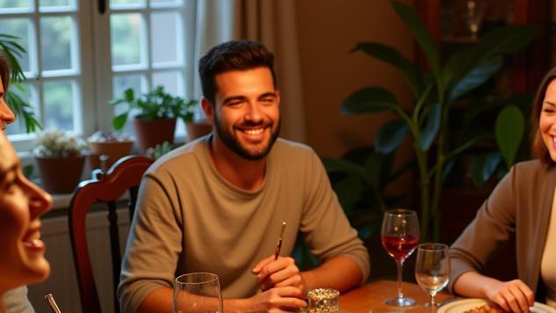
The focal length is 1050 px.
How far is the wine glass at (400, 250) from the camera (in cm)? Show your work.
Endpoints: (400, 209), (400, 307)
Real size ≈ 23.8 cm
Size in the image = 307 - 209 = 98 px
Depth = focal length * real size / size in the image = 1050 * 23.8 / 98 = 255.0 cm
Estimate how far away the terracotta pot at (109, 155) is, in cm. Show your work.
Endpoints: (89, 155), (132, 152)
Real size ≈ 18.3 cm
Size in the image = sqrt((132 - 89)^2 + (155 - 152)^2) = 43 px
Depth = focal length * real size / size in the image = 1050 * 18.3 / 43 = 446.9 cm
